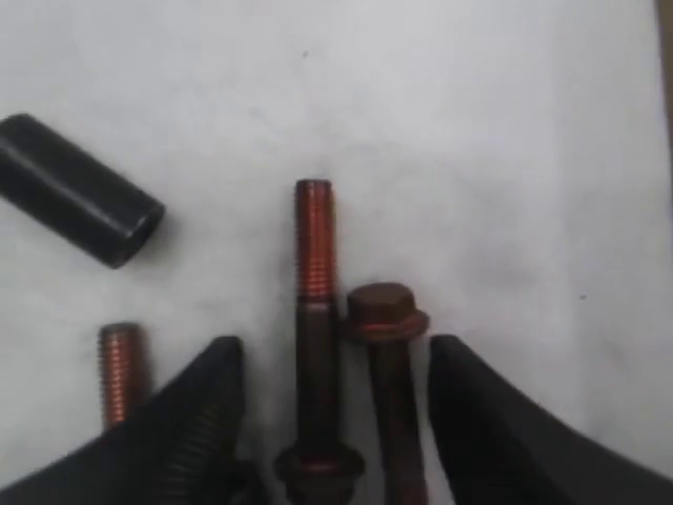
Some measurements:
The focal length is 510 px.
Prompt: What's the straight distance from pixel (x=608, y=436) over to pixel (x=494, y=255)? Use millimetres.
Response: ~57 mm.

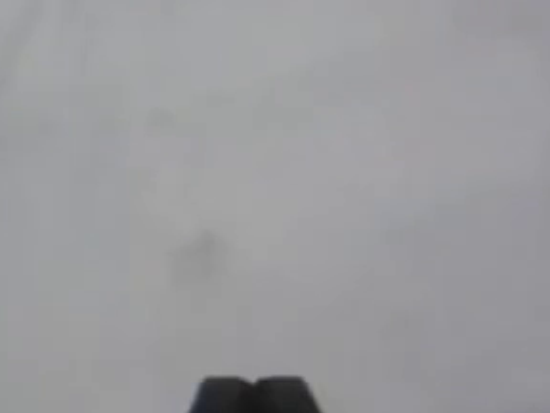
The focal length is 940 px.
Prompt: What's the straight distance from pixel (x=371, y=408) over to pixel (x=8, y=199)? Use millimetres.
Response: ~103 mm.

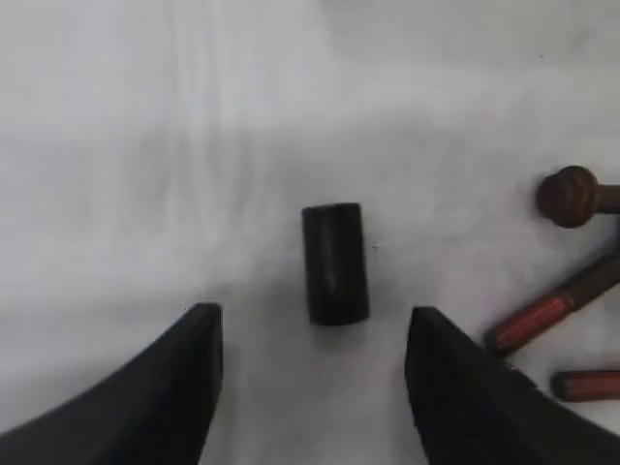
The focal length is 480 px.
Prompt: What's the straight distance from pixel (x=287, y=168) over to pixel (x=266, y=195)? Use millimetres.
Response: ~11 mm.

